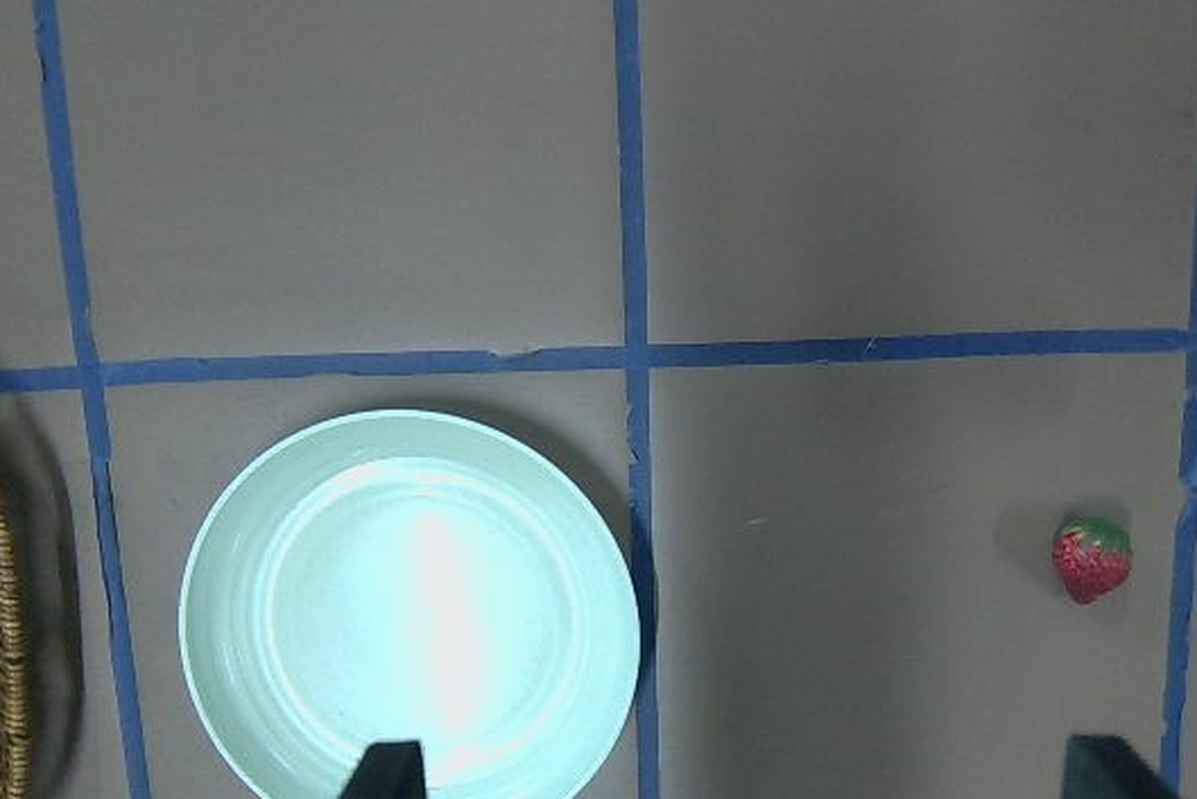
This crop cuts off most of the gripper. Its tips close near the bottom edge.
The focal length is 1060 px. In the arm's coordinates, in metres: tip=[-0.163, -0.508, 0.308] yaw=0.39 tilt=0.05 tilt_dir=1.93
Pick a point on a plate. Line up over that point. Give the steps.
Plate: pixel (403, 578)
Where the gripper would land: (707, 491)
Error right in the image ≈ -0.133 m
Error up in the image ≈ -0.035 m
Image right, in the arm's axes = (cos(yaw), sin(yaw)) = (cos(0.39), sin(0.39)) = (0.925, 0.380)
Image up, in the arm's axes = (-sin(yaw), cos(yaw)) = (-0.380, 0.925)
Move = error right × image right + error up × image up = -0.133 × (0.925, 0.380) + (-0.035) × (-0.380, 0.925) = (-0.110, -0.083) m
New position = tip + move = (-0.163, -0.508) + (-0.110, -0.083) = (-0.273, -0.591) m
Length of the move = √((-0.110)² + (-0.083)²) = 0.138 m
Lined up before moving (within 0.02 m)? 0.138 ≥ 0.02, so no
